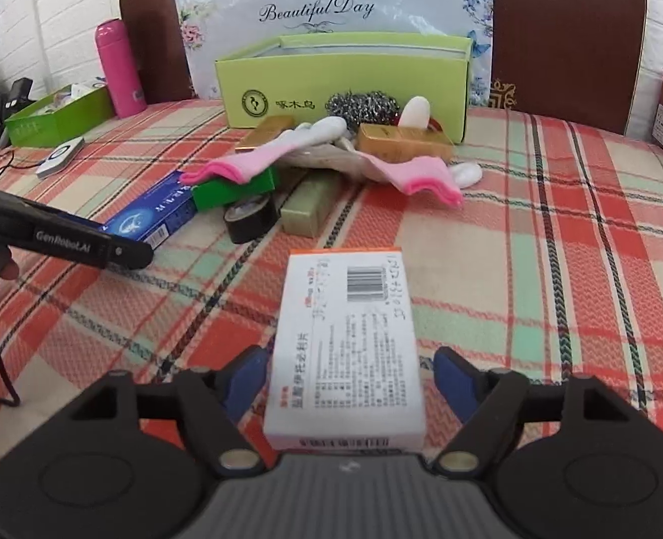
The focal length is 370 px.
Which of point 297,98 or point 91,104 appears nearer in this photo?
point 297,98

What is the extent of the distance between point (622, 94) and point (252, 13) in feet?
1.748

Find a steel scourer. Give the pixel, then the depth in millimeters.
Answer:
[362, 106], 305 millimeters

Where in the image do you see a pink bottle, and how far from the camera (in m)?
(119, 68), 0.521 m

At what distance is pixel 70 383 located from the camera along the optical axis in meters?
0.177

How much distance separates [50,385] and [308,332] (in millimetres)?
169

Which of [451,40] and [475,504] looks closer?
[475,504]

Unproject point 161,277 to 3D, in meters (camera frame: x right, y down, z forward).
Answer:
(-0.117, 0.006, 0.239)

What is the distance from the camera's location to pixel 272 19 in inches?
17.64

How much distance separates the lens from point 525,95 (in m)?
0.405

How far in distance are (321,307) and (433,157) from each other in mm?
178

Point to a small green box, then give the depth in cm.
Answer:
[237,189], 24.9 cm

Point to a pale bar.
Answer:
(309,206)

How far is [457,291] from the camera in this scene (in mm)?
211

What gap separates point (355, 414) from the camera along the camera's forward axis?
0.141m

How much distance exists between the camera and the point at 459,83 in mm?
295

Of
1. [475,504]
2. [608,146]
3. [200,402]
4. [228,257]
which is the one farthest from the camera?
[608,146]

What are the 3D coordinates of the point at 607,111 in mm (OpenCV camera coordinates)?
(365, -209, 364)

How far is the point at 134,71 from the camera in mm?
550

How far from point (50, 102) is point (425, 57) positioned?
2.833 feet

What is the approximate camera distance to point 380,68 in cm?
31.1

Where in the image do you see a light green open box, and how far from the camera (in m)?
(347, 86), 0.336 m
